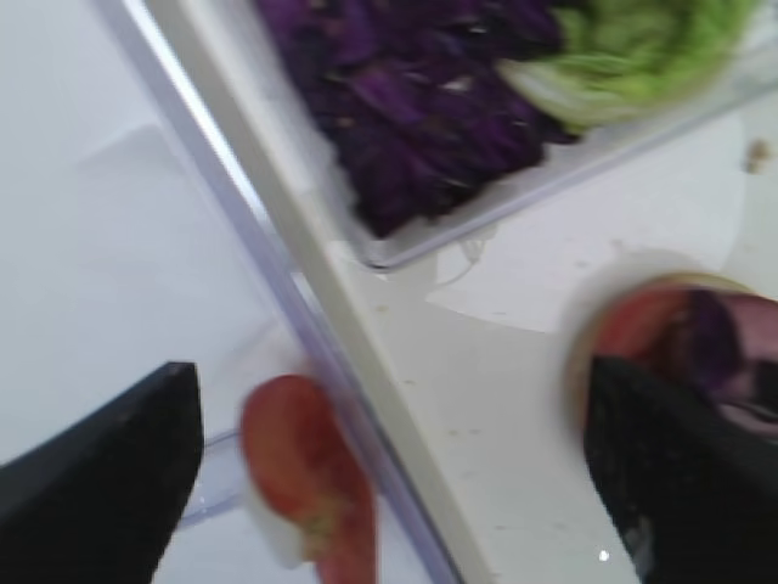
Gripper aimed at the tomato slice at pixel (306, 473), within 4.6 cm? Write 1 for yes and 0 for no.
0
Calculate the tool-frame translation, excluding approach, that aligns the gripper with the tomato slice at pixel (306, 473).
left: 3.1 cm, then down: 8.1 cm
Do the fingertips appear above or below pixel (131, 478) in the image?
above
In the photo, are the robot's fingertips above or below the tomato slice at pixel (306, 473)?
above
